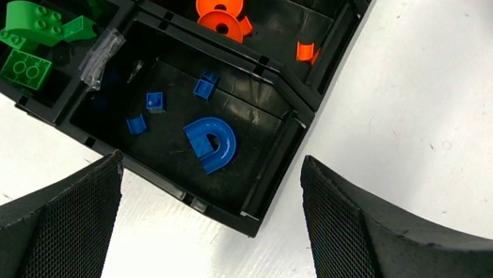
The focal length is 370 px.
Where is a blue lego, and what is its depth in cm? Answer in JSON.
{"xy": [214, 159], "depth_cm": 34.1}
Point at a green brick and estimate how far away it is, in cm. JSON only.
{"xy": [25, 70], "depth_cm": 36.6}
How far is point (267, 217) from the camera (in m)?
0.337
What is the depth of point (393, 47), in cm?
37.0
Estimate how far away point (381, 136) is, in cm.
34.8
